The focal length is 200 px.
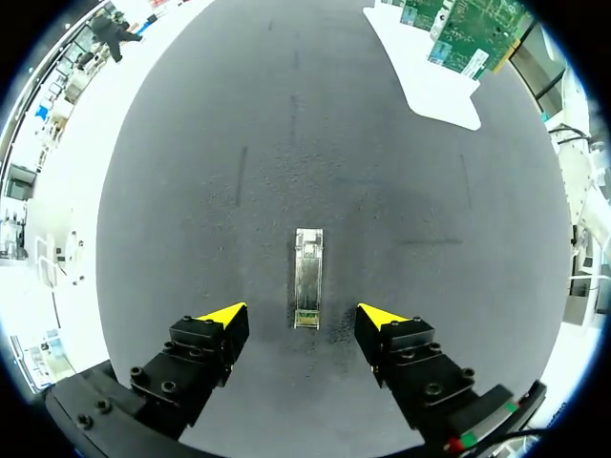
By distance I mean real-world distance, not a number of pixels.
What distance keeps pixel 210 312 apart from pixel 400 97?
0.213m

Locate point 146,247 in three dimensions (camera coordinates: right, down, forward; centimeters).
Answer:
(-12.7, 1.2, 12.1)

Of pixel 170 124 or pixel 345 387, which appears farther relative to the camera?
pixel 170 124

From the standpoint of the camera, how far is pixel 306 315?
10.8cm

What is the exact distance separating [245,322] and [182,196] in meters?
0.097

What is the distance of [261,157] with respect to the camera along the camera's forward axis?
4.81 inches

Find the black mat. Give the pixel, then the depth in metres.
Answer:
[362, 172], 0.118 metres

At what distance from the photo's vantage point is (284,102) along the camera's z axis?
4.98 inches

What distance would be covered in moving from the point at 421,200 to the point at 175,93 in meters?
0.248

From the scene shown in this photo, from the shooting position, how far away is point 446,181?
0.114 m

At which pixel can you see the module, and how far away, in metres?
[306, 277], 0.110 metres

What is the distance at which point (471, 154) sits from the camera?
0.379ft

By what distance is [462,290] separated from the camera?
0.347 feet

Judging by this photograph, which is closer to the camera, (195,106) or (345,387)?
(345,387)

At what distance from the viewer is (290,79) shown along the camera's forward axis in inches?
5.08

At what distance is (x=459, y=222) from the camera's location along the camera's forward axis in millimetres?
111

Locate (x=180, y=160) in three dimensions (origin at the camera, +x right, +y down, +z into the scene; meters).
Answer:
(-0.098, -0.056, 0.127)

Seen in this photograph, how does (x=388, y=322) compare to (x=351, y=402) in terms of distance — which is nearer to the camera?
(x=388, y=322)

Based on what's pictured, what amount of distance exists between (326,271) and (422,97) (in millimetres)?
158
